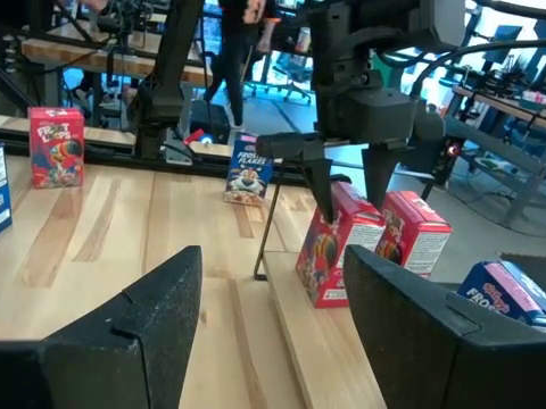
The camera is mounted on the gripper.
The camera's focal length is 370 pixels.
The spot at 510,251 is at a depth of 268.9 cm.
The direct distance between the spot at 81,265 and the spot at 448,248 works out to 252.6 cm.
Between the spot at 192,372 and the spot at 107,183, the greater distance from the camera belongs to the spot at 107,183.
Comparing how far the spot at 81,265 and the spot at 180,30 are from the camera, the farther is the spot at 180,30.
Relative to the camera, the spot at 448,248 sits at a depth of 253.3 cm.
